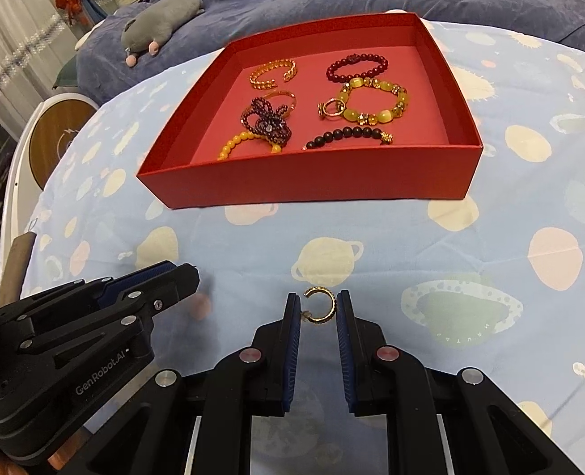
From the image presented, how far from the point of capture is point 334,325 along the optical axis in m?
0.149

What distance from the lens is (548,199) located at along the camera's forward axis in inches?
5.23

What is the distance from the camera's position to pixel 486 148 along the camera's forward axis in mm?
168

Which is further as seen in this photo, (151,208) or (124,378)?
(151,208)

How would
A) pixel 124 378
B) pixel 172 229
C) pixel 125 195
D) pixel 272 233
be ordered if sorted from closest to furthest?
pixel 124 378
pixel 272 233
pixel 172 229
pixel 125 195

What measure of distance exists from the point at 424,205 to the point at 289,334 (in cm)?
12.7

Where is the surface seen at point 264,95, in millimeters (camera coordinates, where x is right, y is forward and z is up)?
(-33, 274, 154)

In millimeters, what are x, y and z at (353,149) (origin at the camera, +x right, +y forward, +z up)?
(32, 138, 46)

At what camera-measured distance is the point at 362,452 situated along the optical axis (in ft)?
0.362

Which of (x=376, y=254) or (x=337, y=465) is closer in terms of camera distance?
(x=337, y=465)

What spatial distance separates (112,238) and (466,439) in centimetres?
31.6

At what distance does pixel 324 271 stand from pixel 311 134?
0.124 metres

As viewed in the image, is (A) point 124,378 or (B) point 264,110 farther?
(B) point 264,110

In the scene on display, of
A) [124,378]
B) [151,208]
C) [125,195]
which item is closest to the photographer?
[124,378]

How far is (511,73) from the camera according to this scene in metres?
0.199

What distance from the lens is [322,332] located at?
149 mm

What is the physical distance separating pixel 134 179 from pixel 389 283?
29.5cm

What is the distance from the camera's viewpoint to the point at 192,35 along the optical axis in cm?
76.1

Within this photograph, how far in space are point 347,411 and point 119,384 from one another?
11.1 cm

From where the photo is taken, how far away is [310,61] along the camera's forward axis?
0.292m

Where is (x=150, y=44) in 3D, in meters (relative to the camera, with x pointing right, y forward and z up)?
(-0.590, 0.793, 0.756)

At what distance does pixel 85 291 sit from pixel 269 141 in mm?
181

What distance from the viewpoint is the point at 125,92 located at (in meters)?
0.515
